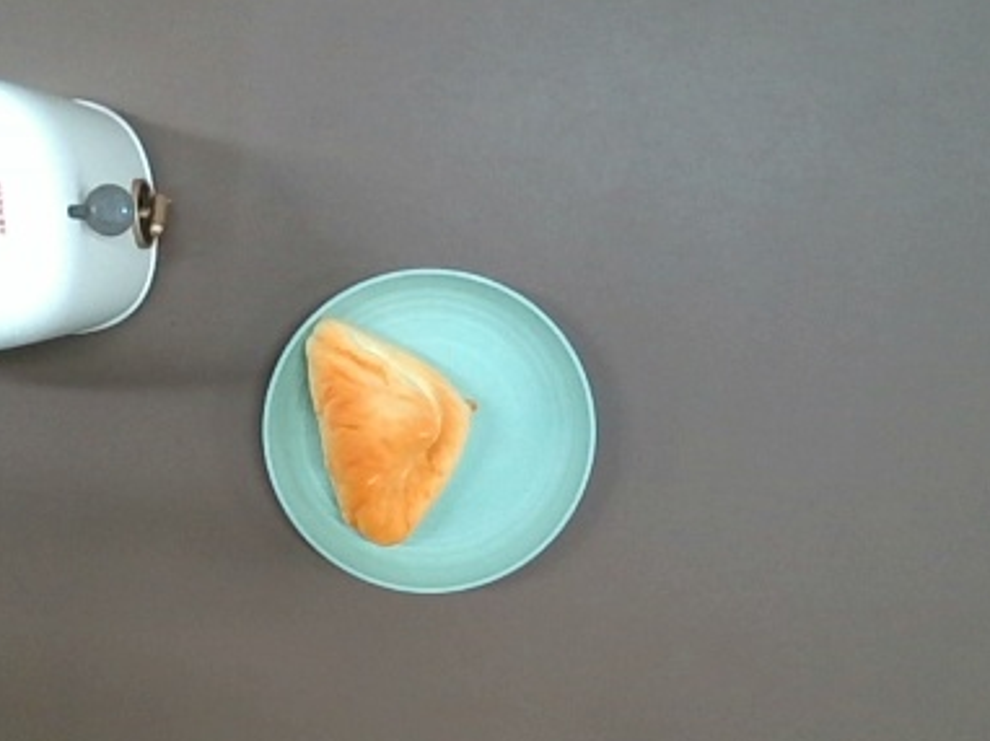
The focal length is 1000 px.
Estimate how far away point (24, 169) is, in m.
0.453
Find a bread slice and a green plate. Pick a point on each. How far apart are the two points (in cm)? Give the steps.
Bread slice: at (395, 421), depth ≈ 57.5 cm
Green plate: at (509, 498), depth ≈ 62.2 cm
Gap in the image plane ≈ 8.7 cm
Depth gap = 62.2 - 57.5 = 4.7 cm
Total distance = √(gap in the image plane² + depth gap²) = √(8.7² + 4.7²) = 9.9 cm
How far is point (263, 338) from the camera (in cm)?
62.0
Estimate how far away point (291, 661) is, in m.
0.661
